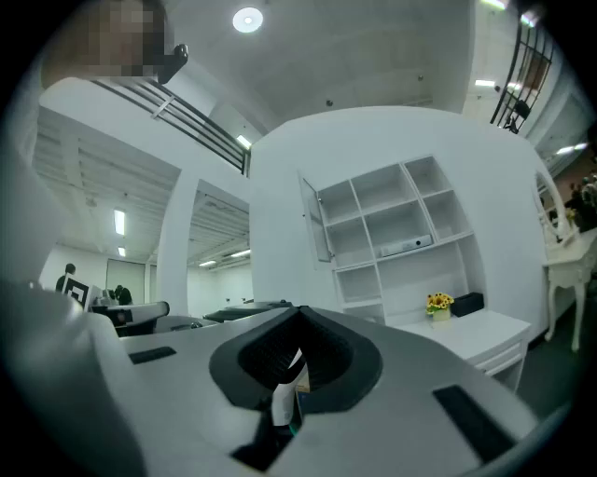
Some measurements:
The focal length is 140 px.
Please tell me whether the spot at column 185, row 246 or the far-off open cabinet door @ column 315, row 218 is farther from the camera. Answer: spot at column 185, row 246
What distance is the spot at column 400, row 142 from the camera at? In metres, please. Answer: 1.082
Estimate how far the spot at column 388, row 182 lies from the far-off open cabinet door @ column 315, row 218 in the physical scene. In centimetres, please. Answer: 77.9
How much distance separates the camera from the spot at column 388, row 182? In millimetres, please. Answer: 1052
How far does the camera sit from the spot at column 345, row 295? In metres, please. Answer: 1.079
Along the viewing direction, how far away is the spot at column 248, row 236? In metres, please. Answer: 3.492
